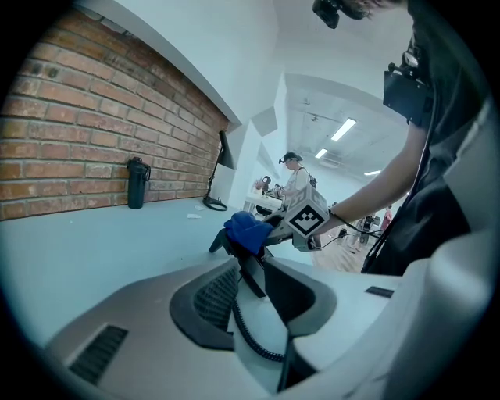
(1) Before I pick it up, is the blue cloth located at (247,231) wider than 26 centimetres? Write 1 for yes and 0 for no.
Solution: 0
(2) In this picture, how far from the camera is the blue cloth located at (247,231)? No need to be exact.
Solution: Around 29 centimetres.
